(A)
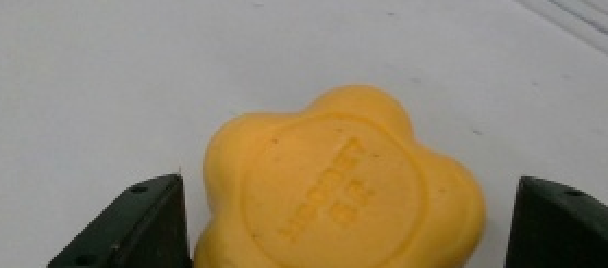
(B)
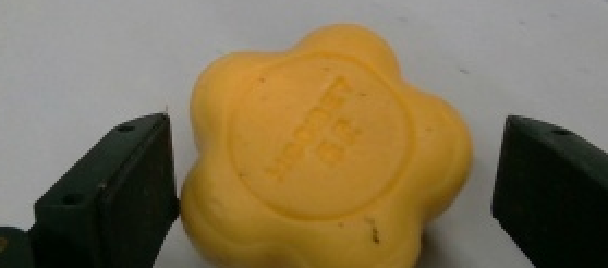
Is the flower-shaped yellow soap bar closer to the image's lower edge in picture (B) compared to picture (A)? no
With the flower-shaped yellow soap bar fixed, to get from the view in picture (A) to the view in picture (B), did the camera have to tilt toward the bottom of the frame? yes
